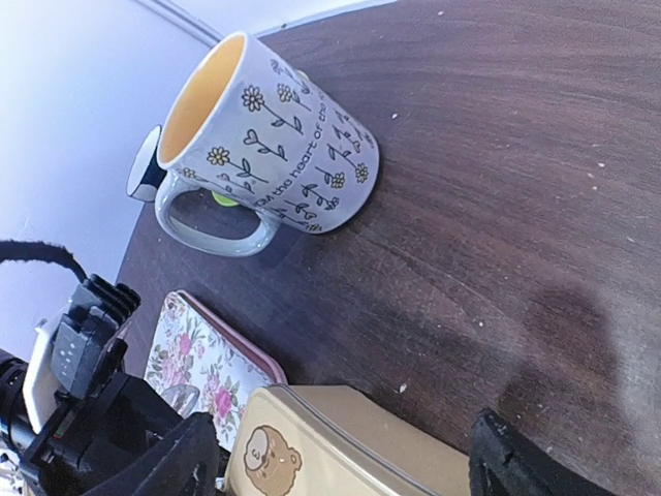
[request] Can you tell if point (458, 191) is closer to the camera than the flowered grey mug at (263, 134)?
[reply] Nope
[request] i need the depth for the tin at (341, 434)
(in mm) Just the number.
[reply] 130
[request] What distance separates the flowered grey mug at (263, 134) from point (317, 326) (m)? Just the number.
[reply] 0.126
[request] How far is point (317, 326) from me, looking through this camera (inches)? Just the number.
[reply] 8.9
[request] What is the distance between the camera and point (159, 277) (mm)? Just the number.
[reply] 427
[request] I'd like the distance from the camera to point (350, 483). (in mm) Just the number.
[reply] 108
